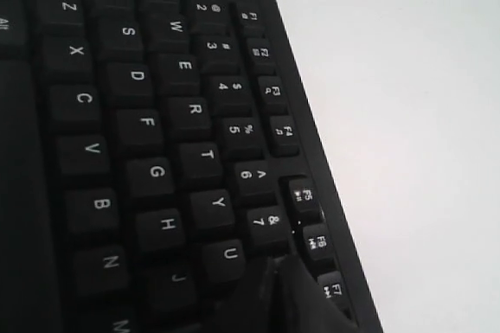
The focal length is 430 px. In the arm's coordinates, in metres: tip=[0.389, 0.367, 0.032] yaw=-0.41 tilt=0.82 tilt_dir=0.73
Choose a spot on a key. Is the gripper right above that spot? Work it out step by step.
Key: at (100, 272)
Where the gripper would land: (243, 316)
Offset right in the image ≈ -0.046 m
Offset up in the image ≈ 0.011 m
Image right, in the arm's axes = (cos(yaw), sin(yaw)) = (cos(-0.41), sin(-0.41)) = (0.917, -0.399)
Image up, in the arm's axes = (-sin(yaw), cos(yaw)) = (0.399, 0.917)
Move = offset right × image right + offset up × image up = -0.046 × (0.917, -0.399) + 0.011 × (0.399, 0.917) = (-0.038, 0.028) m
Goal = tip + move = (0.389, 0.367) + (-0.038, 0.028) = (0.351, 0.395) m
Length of the move = √((-0.038)² + 0.028²) = 0.047 m
Lined up (within 0.02 m)? 0.047 ≥ 0.02, so no
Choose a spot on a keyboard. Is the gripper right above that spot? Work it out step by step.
Keyboard: at (160, 160)
Where the gripper would land: (243, 316)
Offset right in the image ≈ -0.033 m
Offset up in the image ≈ 0.050 m
Image right, in the arm's axes = (cos(yaw), sin(yaw)) = (cos(-0.41), sin(-0.41)) = (0.917, -0.399)
Image up, in the arm's axes = (-sin(yaw), cos(yaw)) = (0.399, 0.917)
Move = offset right × image right + offset up × image up = -0.033 × (0.917, -0.399) + 0.050 × (0.399, 0.917) = (-0.010, 0.059) m
Goal = tip + move = (0.389, 0.367) + (-0.010, 0.059) = (0.379, 0.426) m
Length of the move = √((-0.010)² + 0.059²) = 0.060 m
Lined up (within 0.02 m)? 0.060 ≥ 0.02, so no
